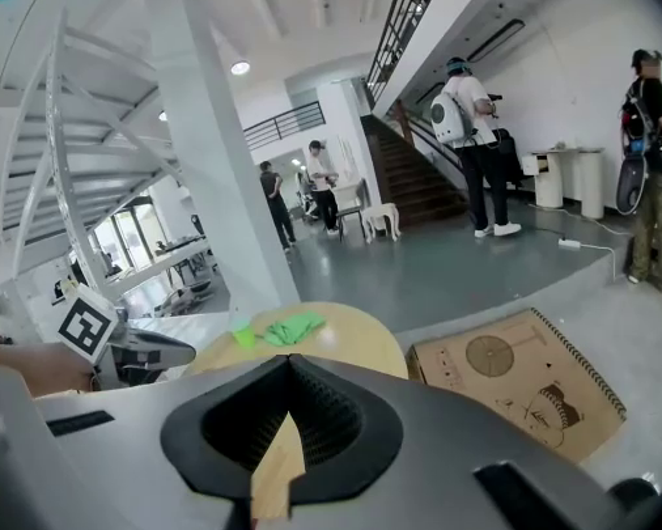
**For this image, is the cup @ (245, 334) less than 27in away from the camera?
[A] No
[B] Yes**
B

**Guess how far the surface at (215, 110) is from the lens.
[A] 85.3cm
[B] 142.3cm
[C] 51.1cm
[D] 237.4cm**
C

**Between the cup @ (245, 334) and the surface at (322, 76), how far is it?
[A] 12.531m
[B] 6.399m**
B

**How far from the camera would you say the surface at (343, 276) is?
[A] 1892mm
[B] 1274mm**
A

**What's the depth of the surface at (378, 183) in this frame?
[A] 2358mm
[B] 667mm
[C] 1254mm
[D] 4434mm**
A

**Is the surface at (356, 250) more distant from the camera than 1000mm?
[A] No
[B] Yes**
B

